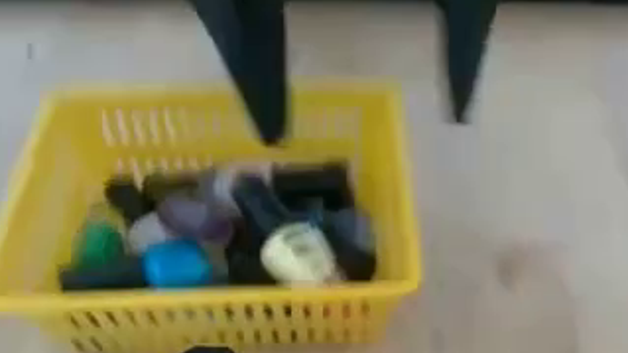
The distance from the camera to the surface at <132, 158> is 306 mm.
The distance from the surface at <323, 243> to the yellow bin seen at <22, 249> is 108 mm.
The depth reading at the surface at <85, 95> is 287 mm.
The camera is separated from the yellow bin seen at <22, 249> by 240 mm.
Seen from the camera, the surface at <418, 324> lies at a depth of 262 mm.
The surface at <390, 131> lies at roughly 272 mm from the camera.
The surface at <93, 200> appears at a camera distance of 291 mm.
